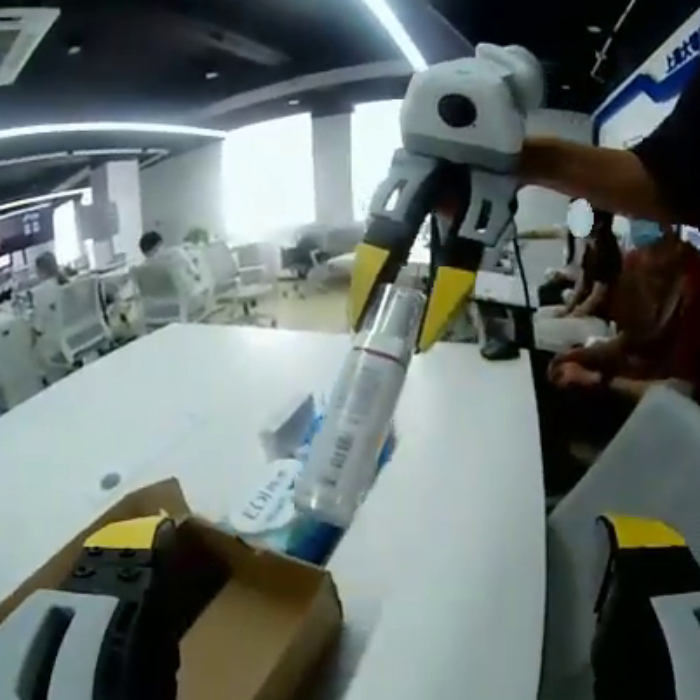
**how wide the bottle is?
[A] 1.2 inches
[B] 0.5 inches**
[A] 1.2 inches

**The bottle or the box near [256, 639]: which one is nearer the camera?
[A] the box
[B] the bottle**
[B] the bottle

